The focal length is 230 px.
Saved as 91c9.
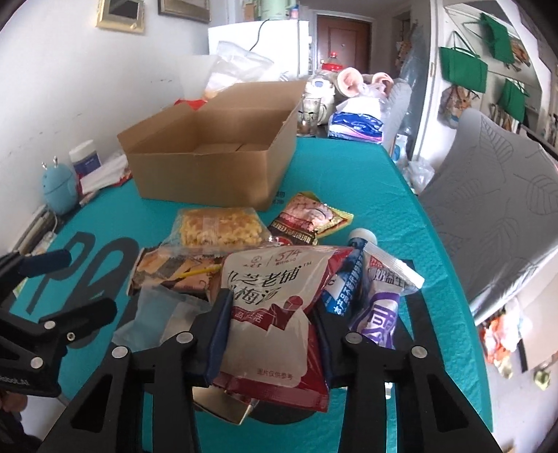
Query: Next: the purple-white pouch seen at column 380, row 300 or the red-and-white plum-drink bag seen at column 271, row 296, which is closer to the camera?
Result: red-and-white plum-drink bag
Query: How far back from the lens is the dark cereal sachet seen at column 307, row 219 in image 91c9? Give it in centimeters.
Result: 21.7
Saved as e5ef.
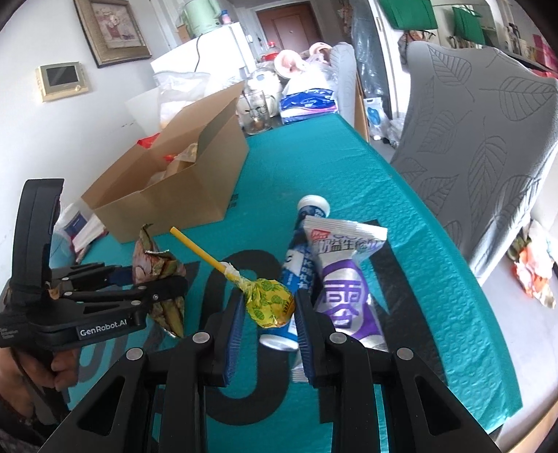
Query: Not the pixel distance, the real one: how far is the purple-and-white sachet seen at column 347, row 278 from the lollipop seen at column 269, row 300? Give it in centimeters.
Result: 5.4
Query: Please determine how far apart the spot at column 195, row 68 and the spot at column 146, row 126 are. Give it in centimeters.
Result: 47.4
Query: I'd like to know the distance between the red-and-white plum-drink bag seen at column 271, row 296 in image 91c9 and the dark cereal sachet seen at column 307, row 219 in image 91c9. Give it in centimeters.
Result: 12.1
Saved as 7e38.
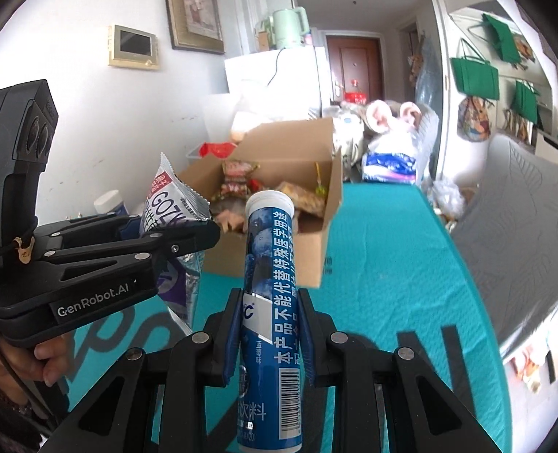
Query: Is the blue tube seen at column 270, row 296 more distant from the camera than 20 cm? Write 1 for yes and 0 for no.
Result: 0
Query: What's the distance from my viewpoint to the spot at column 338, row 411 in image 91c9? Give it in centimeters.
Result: 11.8
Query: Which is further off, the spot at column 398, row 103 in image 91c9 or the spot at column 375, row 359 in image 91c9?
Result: spot at column 398, row 103 in image 91c9
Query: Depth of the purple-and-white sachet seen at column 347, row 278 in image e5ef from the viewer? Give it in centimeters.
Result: 13.1
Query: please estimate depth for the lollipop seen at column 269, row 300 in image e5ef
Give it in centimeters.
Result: 10.5
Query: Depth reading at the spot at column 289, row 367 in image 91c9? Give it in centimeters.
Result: 7.9
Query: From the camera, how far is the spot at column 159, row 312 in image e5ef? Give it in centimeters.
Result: 16.2
